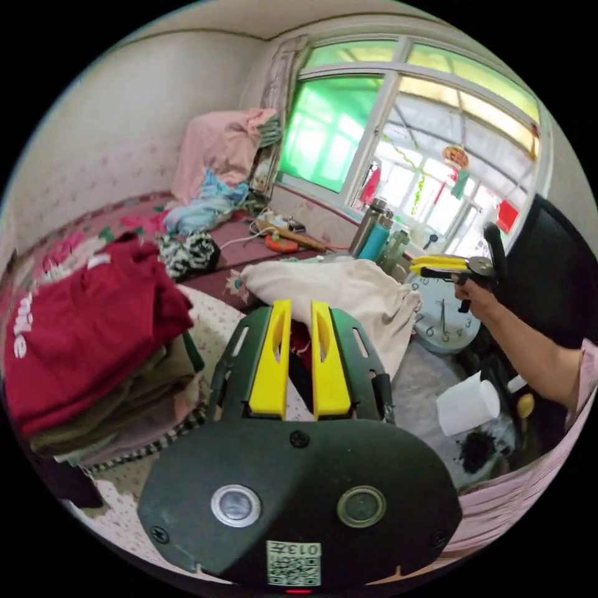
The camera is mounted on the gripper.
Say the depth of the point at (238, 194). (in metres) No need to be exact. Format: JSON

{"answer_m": 1.09}

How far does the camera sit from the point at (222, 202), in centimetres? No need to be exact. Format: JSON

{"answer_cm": 103}

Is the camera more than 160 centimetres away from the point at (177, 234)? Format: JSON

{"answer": false}

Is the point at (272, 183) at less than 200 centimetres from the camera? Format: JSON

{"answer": true}

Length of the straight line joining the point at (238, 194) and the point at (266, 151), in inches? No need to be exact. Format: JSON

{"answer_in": 20}

